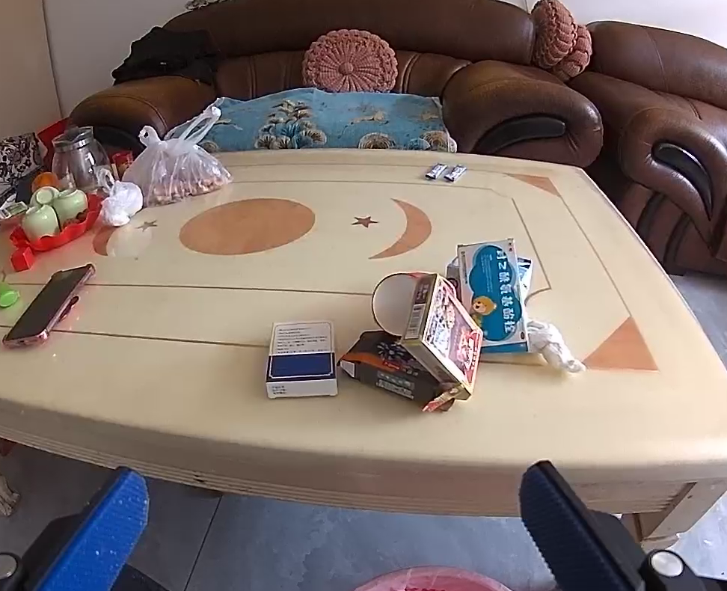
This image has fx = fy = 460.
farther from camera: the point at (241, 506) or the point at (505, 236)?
The point at (241, 506).
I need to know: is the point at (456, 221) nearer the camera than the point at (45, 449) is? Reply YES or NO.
NO.
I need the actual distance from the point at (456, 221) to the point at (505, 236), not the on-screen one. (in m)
About 0.080 m.
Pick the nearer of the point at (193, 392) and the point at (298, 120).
The point at (193, 392).
